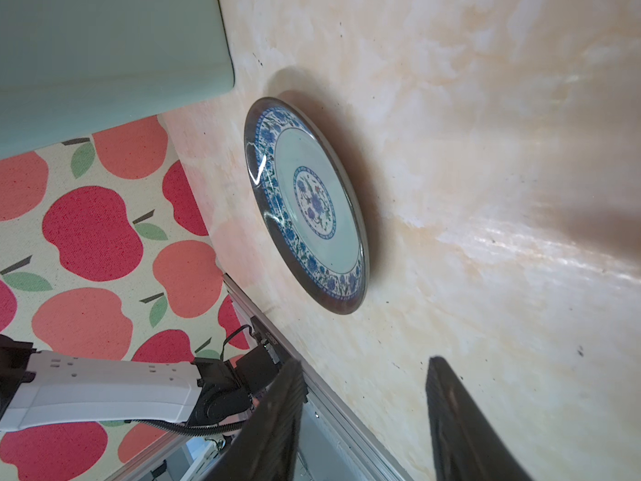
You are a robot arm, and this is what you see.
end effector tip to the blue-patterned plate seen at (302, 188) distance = 16 centimetres
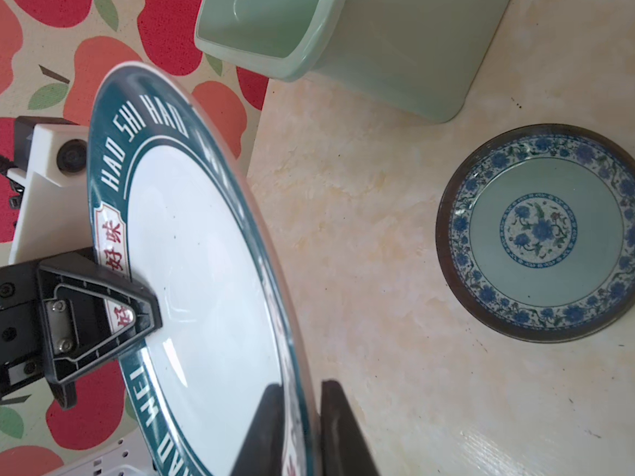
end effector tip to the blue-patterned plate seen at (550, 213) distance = 26 centimetres
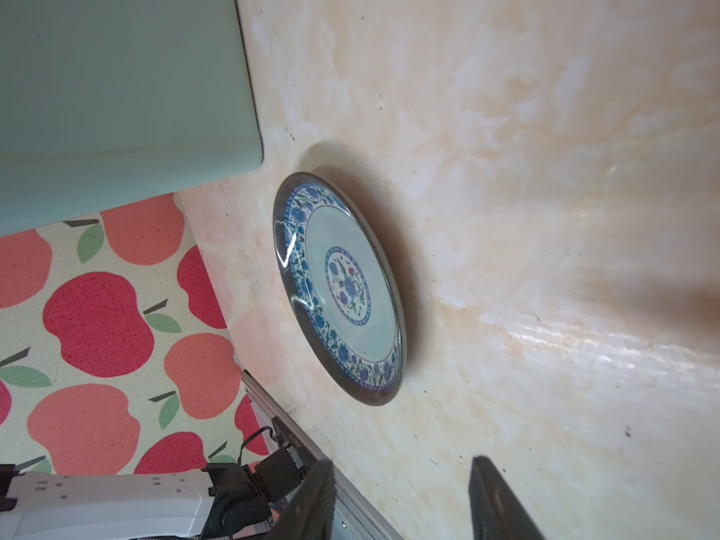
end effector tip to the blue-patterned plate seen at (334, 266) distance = 16 centimetres
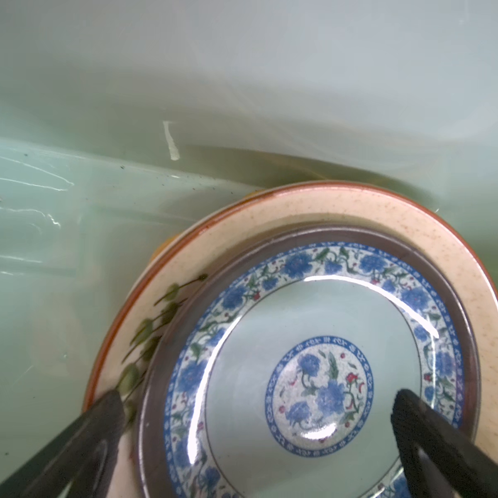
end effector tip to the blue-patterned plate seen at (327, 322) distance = 5 centimetres
